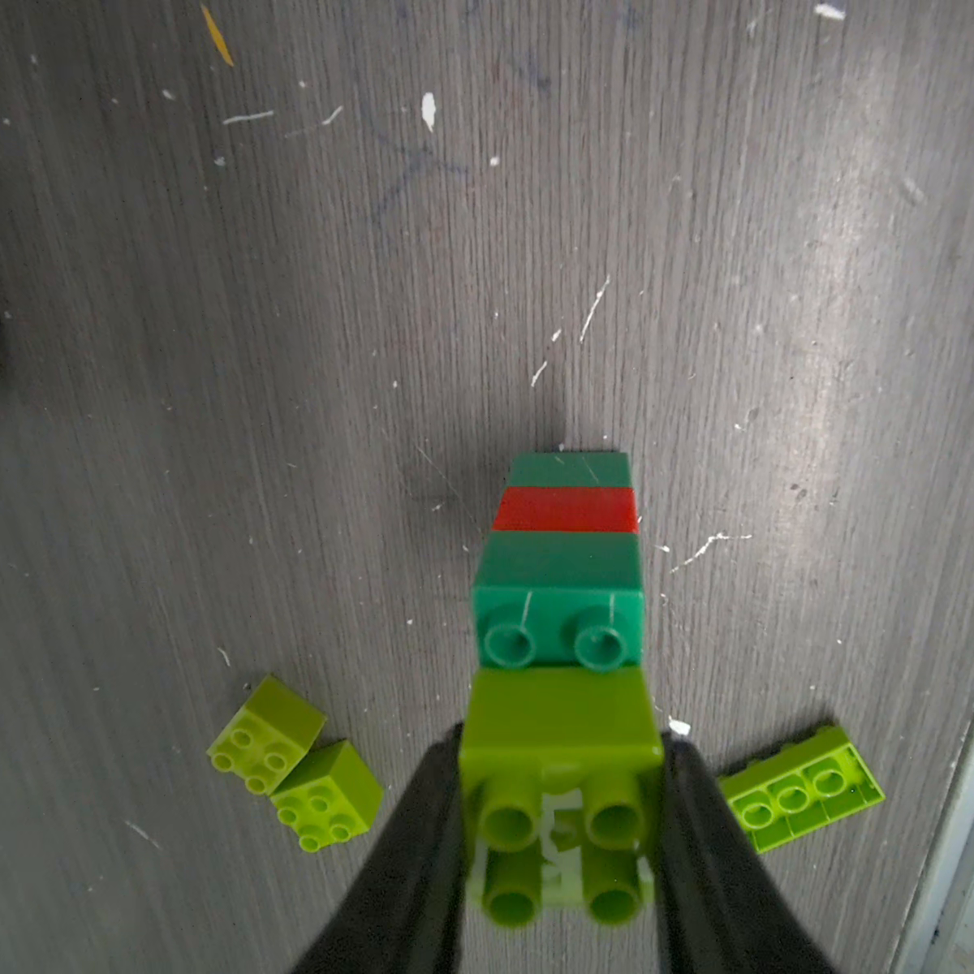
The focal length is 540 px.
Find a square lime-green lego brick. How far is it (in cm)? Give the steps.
Location: (269, 735)
Opposite edges: (235, 714), (297, 762)
Apparent size = √((297 - 235)² + (762 - 714)²) = 78 px
Real size ≈ 3.1 cm
Distance from the camera = focal length · real size / apparent size = 540 · 3.1 / 78 = 21.5 cm
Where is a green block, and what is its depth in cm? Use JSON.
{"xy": [328, 796], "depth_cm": 22.5}
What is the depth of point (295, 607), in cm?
22.2
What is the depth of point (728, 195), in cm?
16.5
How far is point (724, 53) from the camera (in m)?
0.154
